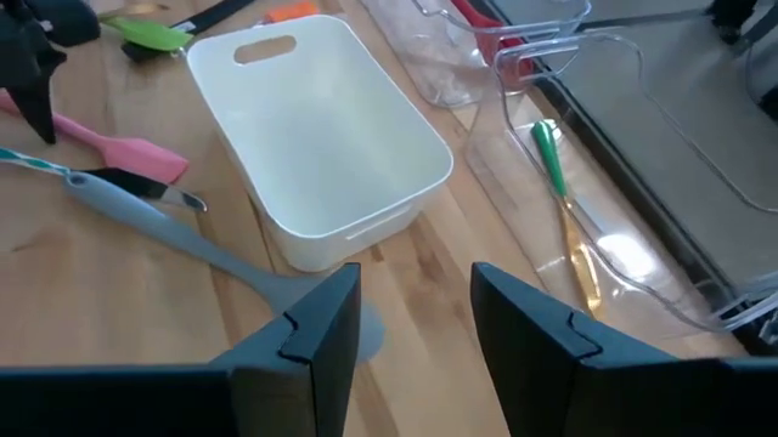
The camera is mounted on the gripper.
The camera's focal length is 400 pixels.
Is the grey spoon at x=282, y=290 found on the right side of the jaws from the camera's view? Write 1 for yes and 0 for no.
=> 0
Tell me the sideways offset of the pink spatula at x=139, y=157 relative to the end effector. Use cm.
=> Close to 21.9 cm to the left.
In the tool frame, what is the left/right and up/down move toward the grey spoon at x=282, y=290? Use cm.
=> Move 9.0 cm to the left and 10.3 cm down.
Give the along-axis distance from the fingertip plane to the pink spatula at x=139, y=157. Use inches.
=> 9.0 in along the approach axis.
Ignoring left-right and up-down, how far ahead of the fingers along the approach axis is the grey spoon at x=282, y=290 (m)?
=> 0.165 m.
